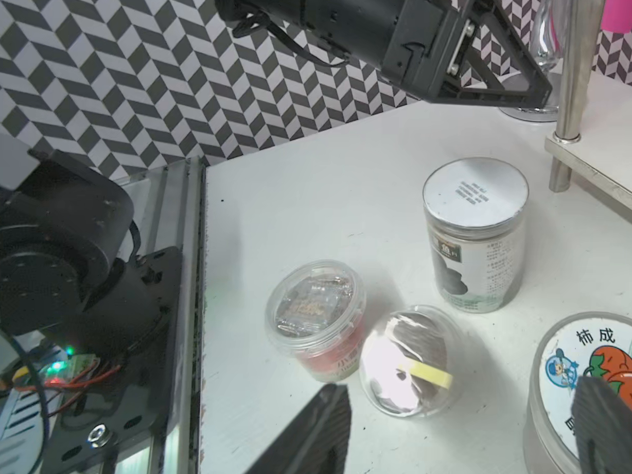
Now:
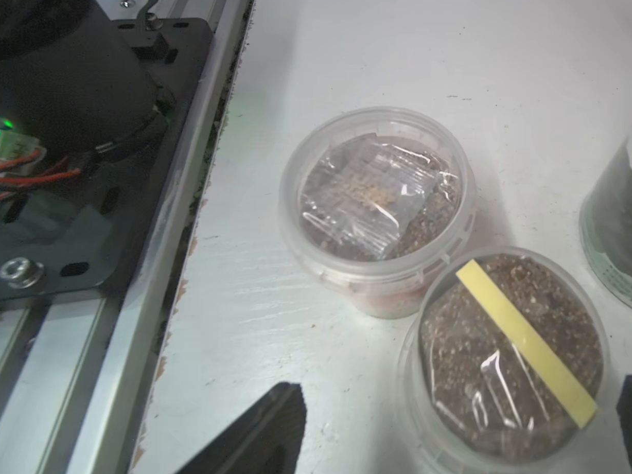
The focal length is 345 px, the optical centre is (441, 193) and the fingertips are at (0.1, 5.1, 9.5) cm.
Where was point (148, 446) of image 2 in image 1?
out of view
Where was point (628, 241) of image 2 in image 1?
[446, 277]
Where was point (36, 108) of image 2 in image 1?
[90, 334]
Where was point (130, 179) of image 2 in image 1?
[152, 360]
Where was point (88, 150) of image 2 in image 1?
[122, 351]
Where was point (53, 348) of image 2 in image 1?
out of view
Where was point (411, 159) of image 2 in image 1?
[330, 283]
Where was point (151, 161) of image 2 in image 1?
[163, 345]
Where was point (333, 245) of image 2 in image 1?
[295, 335]
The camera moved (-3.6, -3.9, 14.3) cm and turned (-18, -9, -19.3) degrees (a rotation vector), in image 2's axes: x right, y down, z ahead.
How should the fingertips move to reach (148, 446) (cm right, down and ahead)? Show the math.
Match in image 1: out of view, so can't triangulate
Estimated depth: about 13.0 cm
Right of the camera: about -11.2 cm
Down from the camera: about 8.9 cm
From the fingertips = (right, down, depth) - fingertips = (-11.2, 8.9, 13.0) - (0.1, 5.1, 9.5) = (-11.3, 3.8, 3.5) cm
Between the fingers? no
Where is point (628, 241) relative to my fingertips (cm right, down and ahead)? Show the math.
Match in image 1: (446, 277)
Lens distortion: small
Corrected for the turn = (446, 277) rotated by (18, 9, 19.3) degrees = (490, 175)
Shift in x = 490 - 628 = -138 px
Pixels from centre = 490 - 441 = 49 px
Depth = (focal length * move right - pixels from centre * move ahead) / shift = (345 * (-3.6) - 49 * 14.3) / (-138) = (-1242 - 700.7) / (-138) = -1942.7 / (-138) = 14.1 cm
Right of the camera: about 7.6 cm
Down from the camera: about 1.8 cm
From the fingertips = (right, down, depth) - fingertips = (7.6, 1.8, 14.1) - (0.1, 5.1, 9.5) = (7.5, -3.3, 4.6) cm
Between the fingers? no
